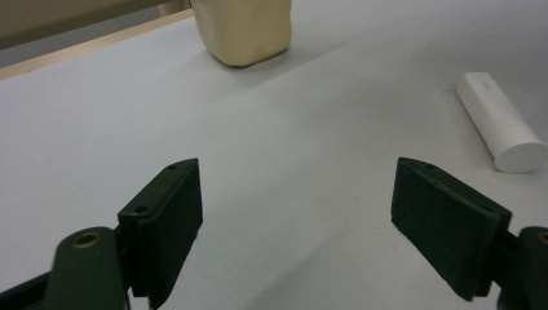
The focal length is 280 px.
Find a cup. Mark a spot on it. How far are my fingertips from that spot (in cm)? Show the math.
Where the fingertips would meet: pixel (297, 173), depth ≈ 11.4 cm
Cup: pixel (244, 30), depth ≈ 26.1 cm
Forward = object depth - fingertip depth = 26.1 - 11.4 = 14.7 cm
Right of the fingertips ≈ -3.7 cm
Down from the fingertips ≈ -12.4 cm
Straight-line distance = √(forward² + right² + down²) = √(14.7² + (-3.7)² + (-12.4)²) = 19.6 cm
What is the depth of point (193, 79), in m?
0.289
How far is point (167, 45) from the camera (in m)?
0.345
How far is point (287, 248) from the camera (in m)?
0.158
